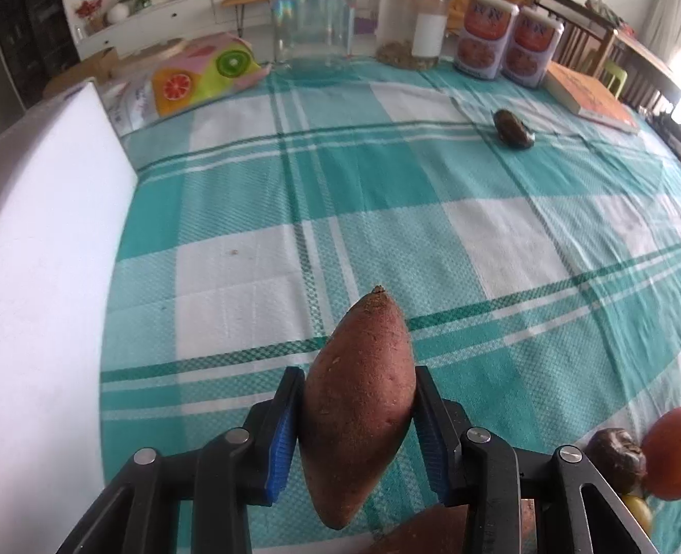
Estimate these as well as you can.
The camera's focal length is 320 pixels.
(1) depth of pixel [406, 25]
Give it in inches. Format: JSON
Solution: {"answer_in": 11.1}
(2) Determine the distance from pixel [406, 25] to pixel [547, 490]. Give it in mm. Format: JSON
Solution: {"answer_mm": 421}
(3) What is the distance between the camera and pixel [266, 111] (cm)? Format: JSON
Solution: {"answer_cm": 26.2}
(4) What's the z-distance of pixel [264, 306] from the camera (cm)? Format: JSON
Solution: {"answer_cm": 16.7}
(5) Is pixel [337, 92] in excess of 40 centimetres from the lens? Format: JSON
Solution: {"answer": false}
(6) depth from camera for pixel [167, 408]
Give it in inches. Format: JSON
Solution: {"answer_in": 5.4}
